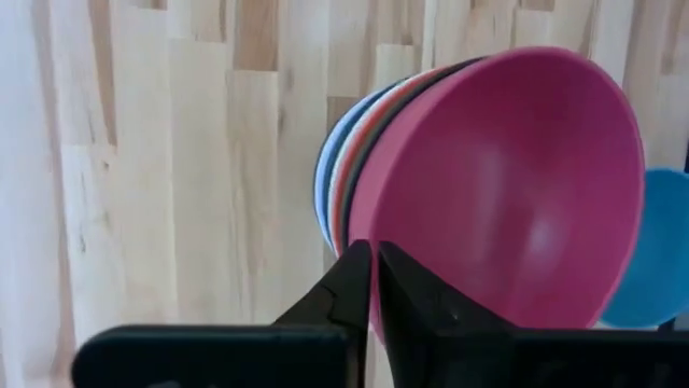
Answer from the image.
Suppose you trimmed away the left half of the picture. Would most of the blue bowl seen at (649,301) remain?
Yes

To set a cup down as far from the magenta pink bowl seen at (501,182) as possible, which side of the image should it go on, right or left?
Left

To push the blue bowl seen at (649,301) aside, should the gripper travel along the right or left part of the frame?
Right

